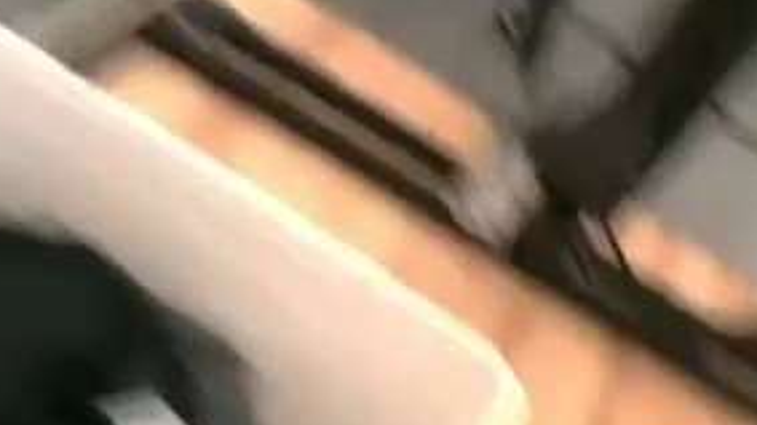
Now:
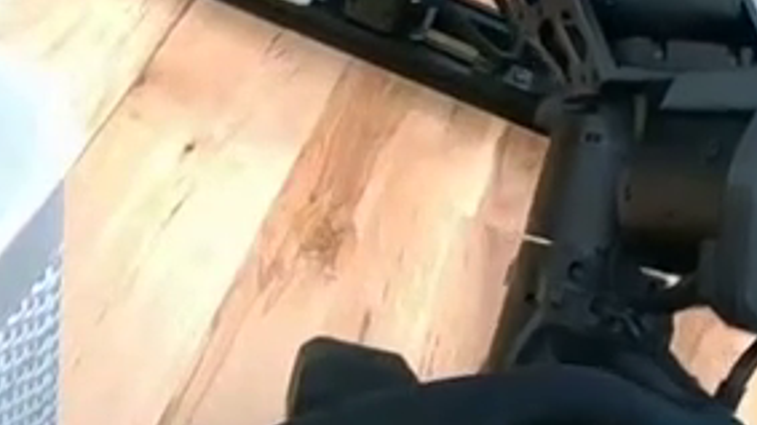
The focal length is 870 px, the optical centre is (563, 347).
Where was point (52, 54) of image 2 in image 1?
[371, 260]
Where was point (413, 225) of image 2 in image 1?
[575, 409]
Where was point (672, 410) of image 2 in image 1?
moved
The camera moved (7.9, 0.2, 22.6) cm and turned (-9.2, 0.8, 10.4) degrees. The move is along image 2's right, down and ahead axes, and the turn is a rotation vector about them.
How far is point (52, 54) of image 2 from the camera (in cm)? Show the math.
Same point in image 1: (371, 260)
Lens distortion: small
Corrected for the turn = (371, 260) rotated by (9.2, -0.8, -10.4) degrees = (327, 154)
Disparity in x = 327 - 52 = 275 px
Pixels from centre = 327 - 563 = -236 px
Depth = (focal length · move right - pixels from centre · move ahead) / disparity = (870 · 7.9 - (-236) · 22.6) / 275 = (6873 - (-5333.6)) / 275 = 12206.6 / 275 = 44.4 cm
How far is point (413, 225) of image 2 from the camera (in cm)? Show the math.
Same point in image 1: (575, 409)
Lens distortion: small
Corrected for the turn = (575, 409) rotated by (9.2, -0.8, -10.4) degrees = (561, 268)
Disparity in x = 561 - 413 = 148 px
Pixels from centre = 561 - 563 = -2 px
Depth = (focal length · move right - pixels from centre · move ahead) / disparity = (870 · 7.9 - (-2) · 22.6) / 148 = (6873 - (-45.2)) / 148 = 6918.2 / 148 = 46.7 cm
